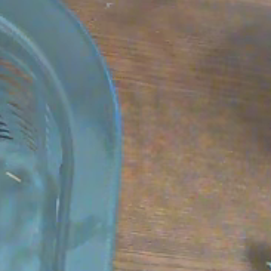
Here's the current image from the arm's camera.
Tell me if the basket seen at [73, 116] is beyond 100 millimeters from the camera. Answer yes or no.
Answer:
Yes
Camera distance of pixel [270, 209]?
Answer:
448 millimeters
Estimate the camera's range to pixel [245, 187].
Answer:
450 millimeters
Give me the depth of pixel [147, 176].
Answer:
445 millimeters
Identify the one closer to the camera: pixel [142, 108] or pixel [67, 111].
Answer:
Pixel [67, 111]
